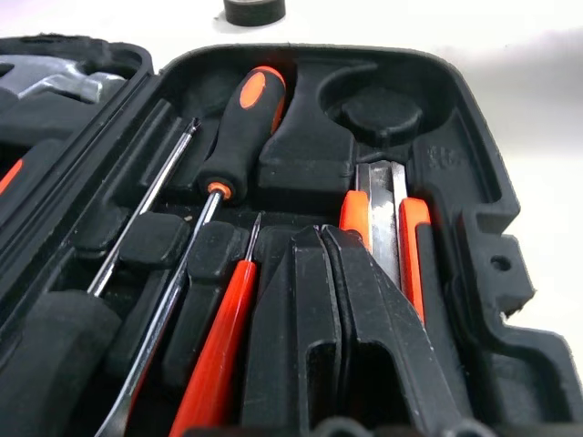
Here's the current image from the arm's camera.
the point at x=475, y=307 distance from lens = 3.5 inches
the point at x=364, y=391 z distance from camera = 2.4 inches
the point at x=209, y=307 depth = 3.8 inches
